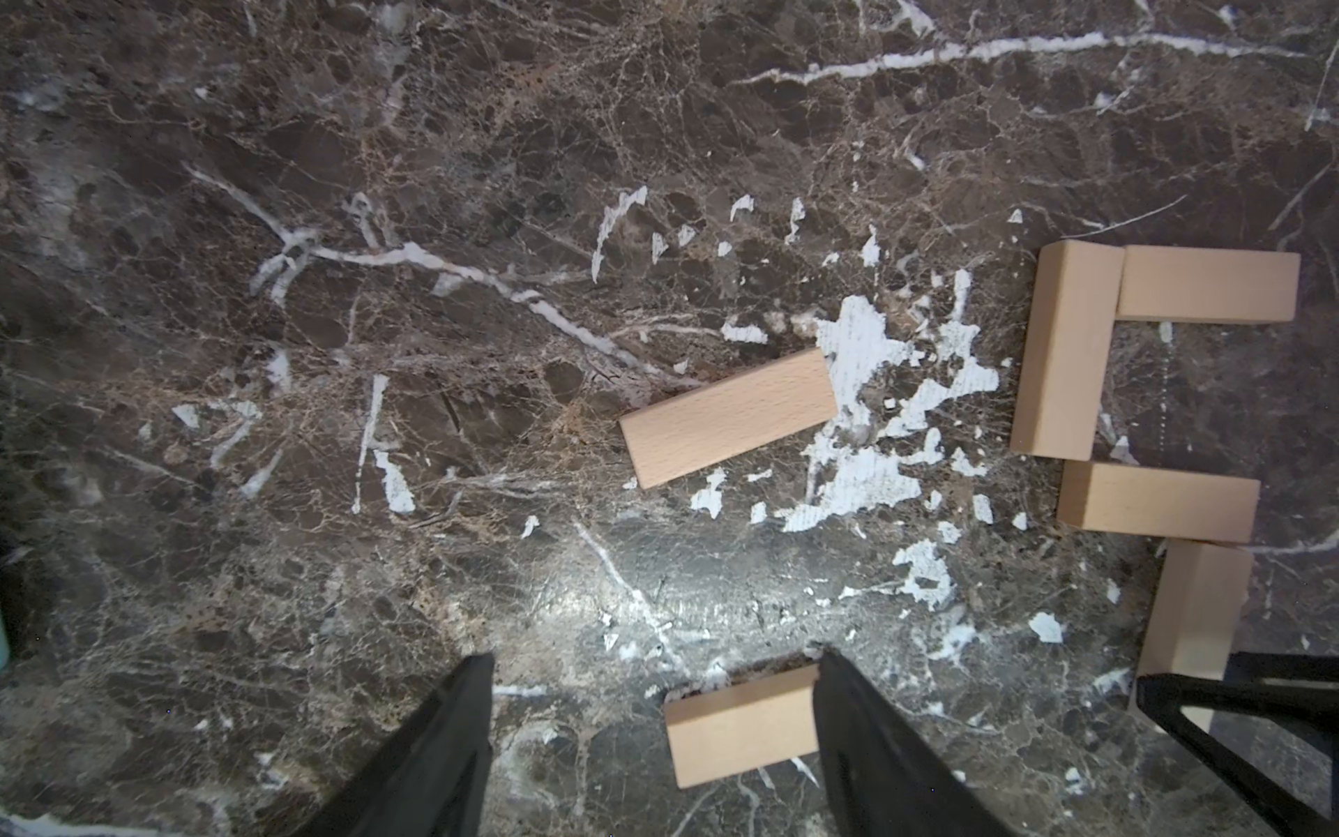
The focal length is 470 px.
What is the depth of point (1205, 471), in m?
0.236
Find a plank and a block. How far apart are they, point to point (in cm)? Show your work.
Plank: pixel (741, 727), depth ≈ 20.7 cm
Block: pixel (699, 428), depth ≈ 19.4 cm
Difference across the image ≈ 12.6 cm
Depth difference = 20.7 - 19.4 = 1.3 cm
Straight-line distance = √(difference across the image² + depth difference²) = √(12.6² + 1.3²) = 12.7 cm
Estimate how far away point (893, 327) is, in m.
0.214
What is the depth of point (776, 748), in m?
0.209
